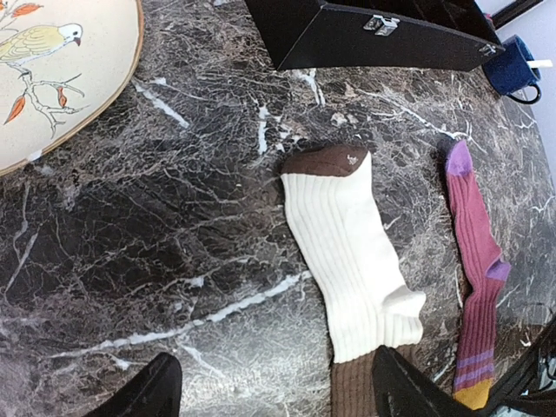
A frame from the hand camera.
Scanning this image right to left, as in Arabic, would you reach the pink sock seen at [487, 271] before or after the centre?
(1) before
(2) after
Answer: 1
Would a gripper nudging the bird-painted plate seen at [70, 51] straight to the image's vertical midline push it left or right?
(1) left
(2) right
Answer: 2
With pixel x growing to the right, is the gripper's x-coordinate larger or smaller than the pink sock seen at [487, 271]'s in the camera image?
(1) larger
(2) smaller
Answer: 2
